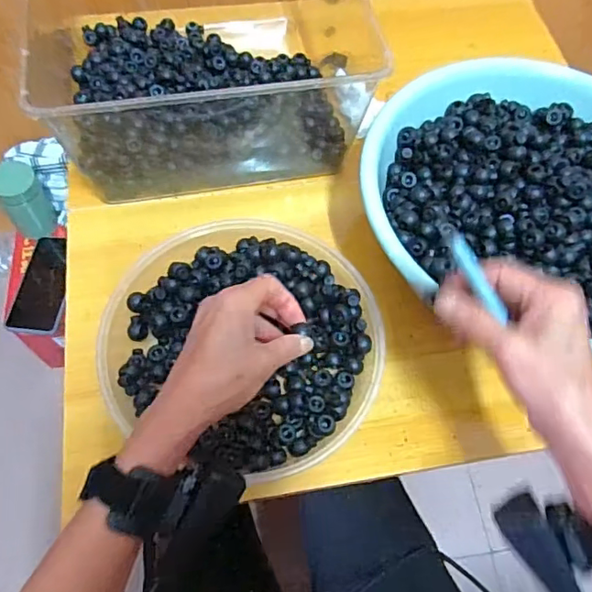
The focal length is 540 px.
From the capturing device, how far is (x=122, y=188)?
531 mm

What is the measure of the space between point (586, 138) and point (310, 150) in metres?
0.266

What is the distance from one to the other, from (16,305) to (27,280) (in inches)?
1.66

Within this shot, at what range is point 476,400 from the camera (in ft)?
1.527

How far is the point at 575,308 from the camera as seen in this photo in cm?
31.4

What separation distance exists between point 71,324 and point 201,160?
0.193 m

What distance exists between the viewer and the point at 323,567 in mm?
455

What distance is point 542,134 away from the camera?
0.524 metres

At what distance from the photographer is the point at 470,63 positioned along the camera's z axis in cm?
51.9

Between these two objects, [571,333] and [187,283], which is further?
[187,283]

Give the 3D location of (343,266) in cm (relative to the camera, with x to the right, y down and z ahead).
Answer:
(4.2, -2.7, 48.6)

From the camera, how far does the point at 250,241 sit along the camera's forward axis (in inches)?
19.76

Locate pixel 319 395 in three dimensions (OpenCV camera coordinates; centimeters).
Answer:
(2.0, 8.3, 45.4)

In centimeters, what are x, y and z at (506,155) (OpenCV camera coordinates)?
(19.3, -12.9, 49.9)

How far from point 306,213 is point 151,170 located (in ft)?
0.519

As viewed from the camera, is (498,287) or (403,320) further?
(403,320)

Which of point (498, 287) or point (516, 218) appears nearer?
point (498, 287)

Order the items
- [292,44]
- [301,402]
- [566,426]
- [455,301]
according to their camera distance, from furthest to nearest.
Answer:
[292,44] > [301,402] > [455,301] > [566,426]

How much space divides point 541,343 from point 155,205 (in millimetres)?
394

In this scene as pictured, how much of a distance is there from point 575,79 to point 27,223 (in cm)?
78.3

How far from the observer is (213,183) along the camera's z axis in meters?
0.557

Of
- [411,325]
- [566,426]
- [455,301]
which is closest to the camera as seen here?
[566,426]

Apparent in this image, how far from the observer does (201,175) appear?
1.767 feet
